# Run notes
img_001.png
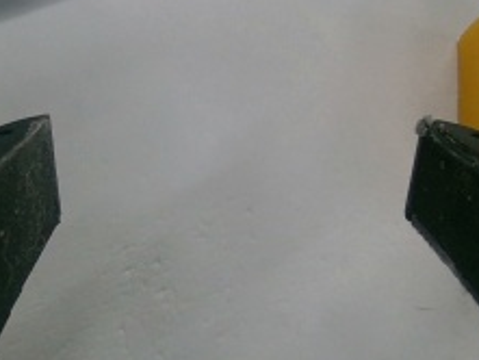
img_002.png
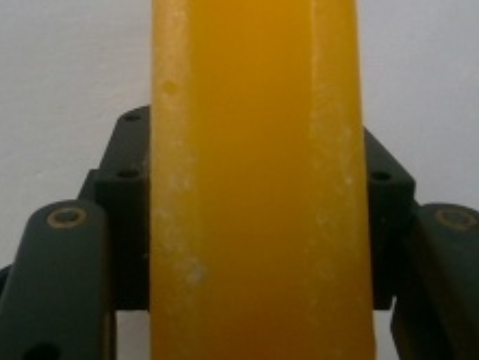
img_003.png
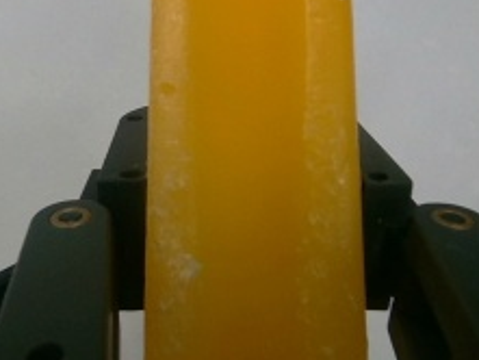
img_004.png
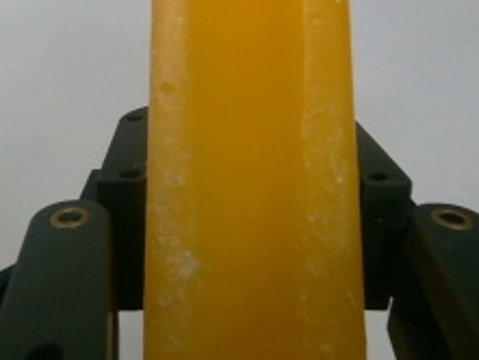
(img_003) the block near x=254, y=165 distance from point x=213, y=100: 12 millimeters.
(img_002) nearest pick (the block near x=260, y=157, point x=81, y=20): The block near x=260, y=157.
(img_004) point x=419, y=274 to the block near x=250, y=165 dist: 31 millimeters.
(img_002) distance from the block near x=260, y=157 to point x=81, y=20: 84 millimeters.
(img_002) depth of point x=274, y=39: 74 millimeters.
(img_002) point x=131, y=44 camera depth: 129 millimeters.
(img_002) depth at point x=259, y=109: 73 millimeters.
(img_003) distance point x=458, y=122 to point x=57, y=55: 179 millimeters.
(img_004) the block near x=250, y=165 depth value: 75 millimeters.
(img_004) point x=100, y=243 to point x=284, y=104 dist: 37 millimeters.
